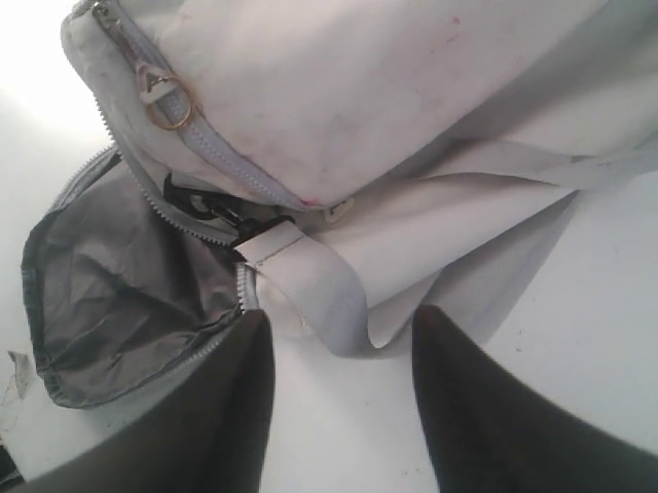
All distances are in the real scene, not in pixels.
point (314, 204) to point (653, 298) straight line ... 7.2 in
the grey strap at (314, 287) depth (from camera) ... 10.2 in
point (541, 164) to point (472, 357) dist ... 8.7 in
